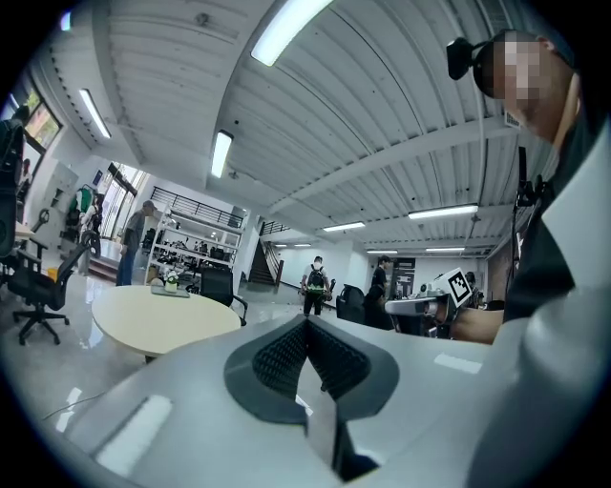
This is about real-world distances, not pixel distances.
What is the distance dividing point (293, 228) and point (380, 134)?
3.789 metres

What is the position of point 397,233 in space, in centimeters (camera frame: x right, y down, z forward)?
(294.7, -30.1, 409.6)

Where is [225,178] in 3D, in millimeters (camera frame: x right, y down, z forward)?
(-1868, -1545, 3007)

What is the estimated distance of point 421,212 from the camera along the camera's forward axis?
6.712 ft

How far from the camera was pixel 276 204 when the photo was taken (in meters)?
3.906

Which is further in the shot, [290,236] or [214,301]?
[290,236]

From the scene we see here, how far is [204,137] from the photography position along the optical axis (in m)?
1.734

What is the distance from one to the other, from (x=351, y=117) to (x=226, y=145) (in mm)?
1541

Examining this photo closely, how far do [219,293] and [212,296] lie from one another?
110mm

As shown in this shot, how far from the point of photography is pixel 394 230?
387.7 cm

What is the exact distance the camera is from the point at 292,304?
16.203 feet

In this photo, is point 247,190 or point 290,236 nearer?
point 247,190

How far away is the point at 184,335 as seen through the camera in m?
0.526

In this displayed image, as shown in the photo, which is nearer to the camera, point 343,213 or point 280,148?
point 280,148

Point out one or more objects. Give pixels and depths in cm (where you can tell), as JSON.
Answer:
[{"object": "table", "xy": [152, 319]}, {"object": "flower", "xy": [172, 280], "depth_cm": 94.7}]

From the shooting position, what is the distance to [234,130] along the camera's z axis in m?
1.632

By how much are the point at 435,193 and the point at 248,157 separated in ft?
11.071

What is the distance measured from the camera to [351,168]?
6.419 ft
